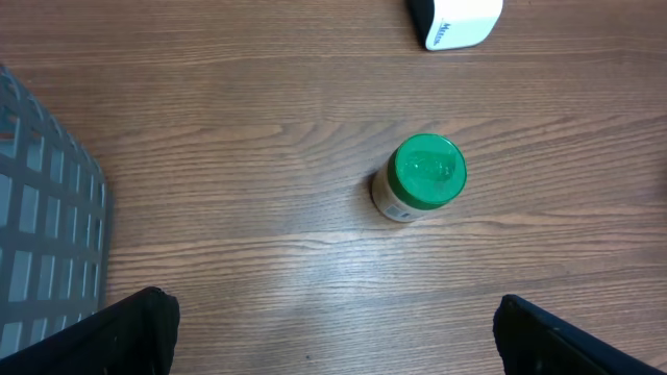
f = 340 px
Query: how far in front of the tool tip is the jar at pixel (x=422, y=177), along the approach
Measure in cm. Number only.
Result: 19.1
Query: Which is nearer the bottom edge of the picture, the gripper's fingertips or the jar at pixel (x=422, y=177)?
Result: the gripper's fingertips
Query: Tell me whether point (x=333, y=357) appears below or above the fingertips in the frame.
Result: below
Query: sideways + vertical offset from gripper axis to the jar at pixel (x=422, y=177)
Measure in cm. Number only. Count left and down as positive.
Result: (-7.4, 4.6)
